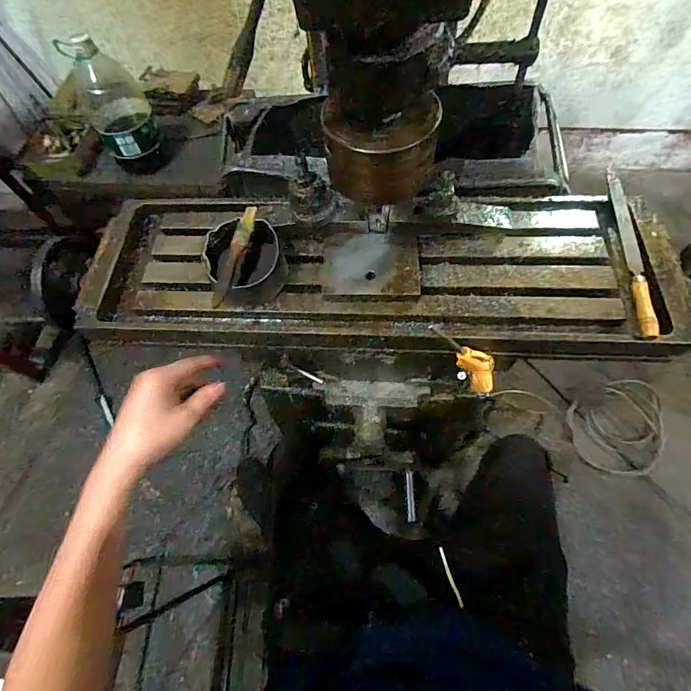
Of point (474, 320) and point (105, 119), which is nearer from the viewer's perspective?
point (474, 320)

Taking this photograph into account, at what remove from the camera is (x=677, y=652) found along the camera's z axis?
108.9 centimetres

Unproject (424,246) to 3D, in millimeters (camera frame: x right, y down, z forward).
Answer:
(110, -141, 564)

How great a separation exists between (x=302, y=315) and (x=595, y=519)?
1.16 m

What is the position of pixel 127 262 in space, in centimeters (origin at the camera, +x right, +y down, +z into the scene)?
(-33.8, -13.0, 61.1)

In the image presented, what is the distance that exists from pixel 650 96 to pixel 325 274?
1710mm

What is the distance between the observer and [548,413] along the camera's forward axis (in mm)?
1314

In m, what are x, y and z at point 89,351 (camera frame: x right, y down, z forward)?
(-0.958, 0.020, 1.486)

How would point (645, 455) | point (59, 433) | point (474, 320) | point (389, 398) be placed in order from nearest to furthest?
point (474, 320) → point (389, 398) → point (645, 455) → point (59, 433)

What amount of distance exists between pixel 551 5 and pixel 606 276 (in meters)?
1.21

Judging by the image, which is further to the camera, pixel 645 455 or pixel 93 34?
pixel 93 34

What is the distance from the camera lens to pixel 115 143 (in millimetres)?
1167

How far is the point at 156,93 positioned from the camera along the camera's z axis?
1.31 m

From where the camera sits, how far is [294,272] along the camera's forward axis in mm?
548

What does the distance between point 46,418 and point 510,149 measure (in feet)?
5.57

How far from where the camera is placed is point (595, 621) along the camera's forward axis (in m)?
1.17

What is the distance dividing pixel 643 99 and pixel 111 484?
2.04 m

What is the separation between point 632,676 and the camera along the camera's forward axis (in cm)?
108.9

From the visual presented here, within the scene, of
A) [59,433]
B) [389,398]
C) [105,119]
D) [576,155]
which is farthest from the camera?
[576,155]

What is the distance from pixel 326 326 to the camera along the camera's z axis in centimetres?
53.3

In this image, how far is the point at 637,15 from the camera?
4.102 ft

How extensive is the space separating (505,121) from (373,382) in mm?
527
